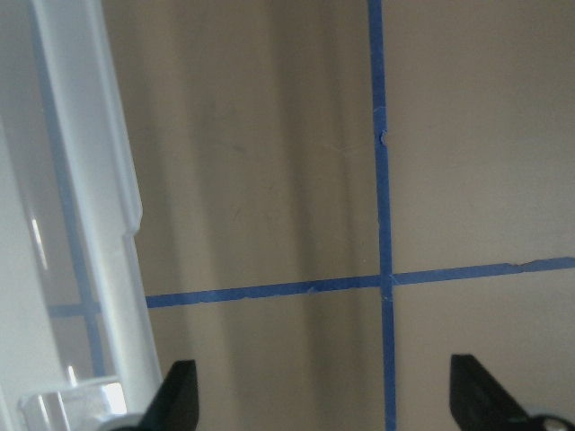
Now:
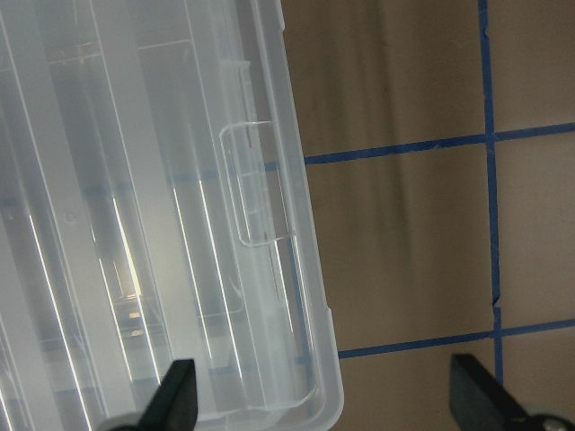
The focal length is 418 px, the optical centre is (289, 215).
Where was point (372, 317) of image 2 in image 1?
out of view
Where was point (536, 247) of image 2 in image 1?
[445, 417]
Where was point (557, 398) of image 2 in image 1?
out of view
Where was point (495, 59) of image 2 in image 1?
[396, 178]
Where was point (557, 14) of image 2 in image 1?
[485, 120]
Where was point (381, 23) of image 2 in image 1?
[233, 122]
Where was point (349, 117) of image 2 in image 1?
[189, 247]
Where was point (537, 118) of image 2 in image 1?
[452, 256]
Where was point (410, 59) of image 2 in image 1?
[275, 173]
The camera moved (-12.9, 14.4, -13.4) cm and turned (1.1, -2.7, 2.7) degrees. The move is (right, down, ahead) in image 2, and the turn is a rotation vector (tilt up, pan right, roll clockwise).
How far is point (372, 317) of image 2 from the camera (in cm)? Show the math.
Same point in image 1: out of view, so can't triangulate
Depth by eye ≈ 50.9 cm
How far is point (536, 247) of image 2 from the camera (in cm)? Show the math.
Same point in image 1: (445, 417)
Lens distortion: small
Without the rotation = (445, 417) rotated by (-1.1, 2.7, -2.7) degrees = (479, 423)
Parallax in y = 423 − 247 = 176 px
Pixels from centre = 423 − 215 = 208 px
Depth = (focal length × move down − pixels from centre × move ahead) ÷ parallax = (418 × 14.4 − 208 × (-13.4)) ÷ 176 = (6019.2 − (-2787.2)) ÷ 176 = 8806.4 ÷ 176 = 50.0 cm
